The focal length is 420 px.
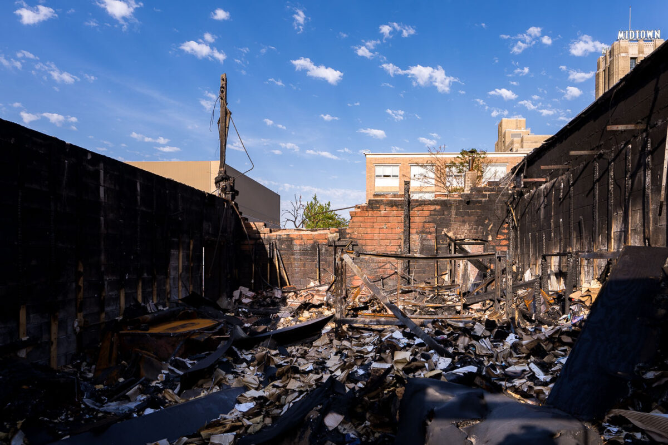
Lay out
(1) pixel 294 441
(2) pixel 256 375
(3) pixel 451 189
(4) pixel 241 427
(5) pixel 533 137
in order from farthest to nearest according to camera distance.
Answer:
(5) pixel 533 137, (3) pixel 451 189, (2) pixel 256 375, (4) pixel 241 427, (1) pixel 294 441

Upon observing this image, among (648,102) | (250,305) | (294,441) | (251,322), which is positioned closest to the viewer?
(294,441)

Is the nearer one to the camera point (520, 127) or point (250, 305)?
point (250, 305)

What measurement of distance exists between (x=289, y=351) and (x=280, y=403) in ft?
7.70

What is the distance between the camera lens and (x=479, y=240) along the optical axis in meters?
13.1

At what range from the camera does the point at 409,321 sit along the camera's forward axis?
6.90 meters

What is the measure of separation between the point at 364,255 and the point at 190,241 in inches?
225

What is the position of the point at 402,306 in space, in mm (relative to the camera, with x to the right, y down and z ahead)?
(1701, 2072, 10344)

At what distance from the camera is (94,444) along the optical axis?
3.94m

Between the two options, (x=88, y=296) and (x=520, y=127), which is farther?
(x=520, y=127)

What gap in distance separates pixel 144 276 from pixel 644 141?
10253 millimetres

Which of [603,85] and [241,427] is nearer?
[241,427]

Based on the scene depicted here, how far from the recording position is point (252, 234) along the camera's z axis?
49.1 feet

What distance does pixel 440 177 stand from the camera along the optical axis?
39.5 meters

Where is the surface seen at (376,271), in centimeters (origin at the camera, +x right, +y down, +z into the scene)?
(144, 167, 1415)

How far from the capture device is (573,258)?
944 cm

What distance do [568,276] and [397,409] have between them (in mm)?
6550

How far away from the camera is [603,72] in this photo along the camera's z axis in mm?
38281

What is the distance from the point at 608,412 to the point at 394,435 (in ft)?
5.78

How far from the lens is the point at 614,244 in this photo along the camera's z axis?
30.0 ft

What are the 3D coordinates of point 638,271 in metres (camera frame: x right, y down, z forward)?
(3.48, 0.56, 4.77)

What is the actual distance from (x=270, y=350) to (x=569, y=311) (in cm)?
558

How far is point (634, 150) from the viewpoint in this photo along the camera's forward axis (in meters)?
8.36
